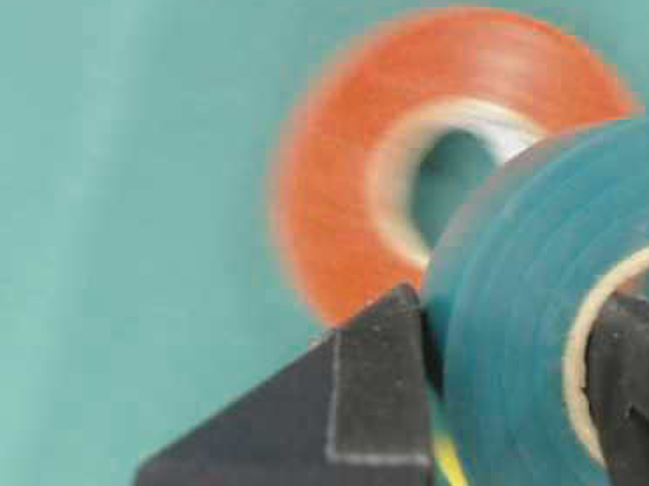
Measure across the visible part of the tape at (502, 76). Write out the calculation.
Real size ≈ 7.1 cm
Edge pixels: (281, 249), (555, 28)
Apparent size = sqrt((555 - 281)^2 + (249 - 28)^2) = 352 px
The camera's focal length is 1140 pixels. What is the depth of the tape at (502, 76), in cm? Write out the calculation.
Depth = focal length * real size / apparent size = 1140 * 7.1 / 352 = 23.0 cm
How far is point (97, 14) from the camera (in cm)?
23.8
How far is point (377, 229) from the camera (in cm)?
22.5
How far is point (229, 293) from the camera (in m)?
0.24
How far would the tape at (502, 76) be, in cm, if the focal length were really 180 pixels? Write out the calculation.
Depth = focal length * real size / apparent size = 180 * 7.1 / 352 = 3.6 cm
